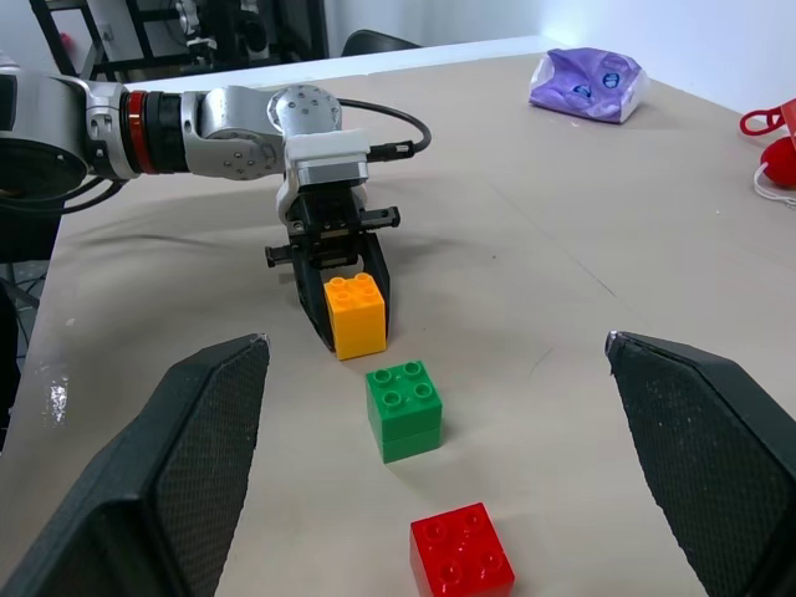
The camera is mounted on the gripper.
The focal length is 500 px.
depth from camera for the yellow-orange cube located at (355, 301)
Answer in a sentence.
The yellow-orange cube located at (355, 301) sits about 28.1 cm away.
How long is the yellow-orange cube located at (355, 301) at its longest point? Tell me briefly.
Maybe 4.8 cm.
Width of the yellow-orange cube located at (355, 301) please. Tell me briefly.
Around 3.1 cm, I'd say.
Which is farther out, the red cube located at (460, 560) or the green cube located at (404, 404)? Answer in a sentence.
The green cube is further away.
